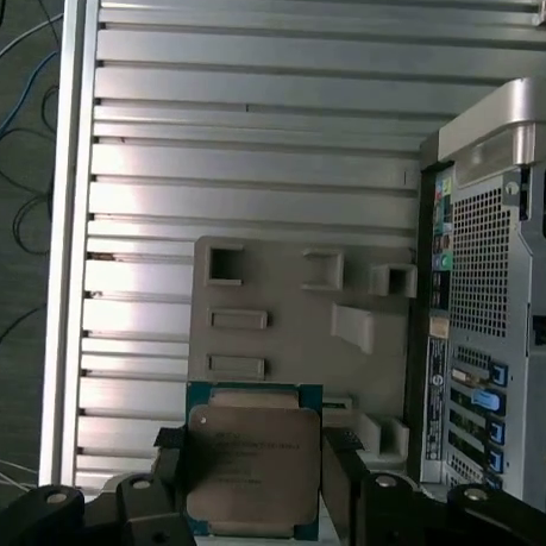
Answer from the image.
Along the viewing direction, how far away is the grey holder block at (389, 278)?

45.6 centimeters

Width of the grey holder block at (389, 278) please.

4.3 centimeters

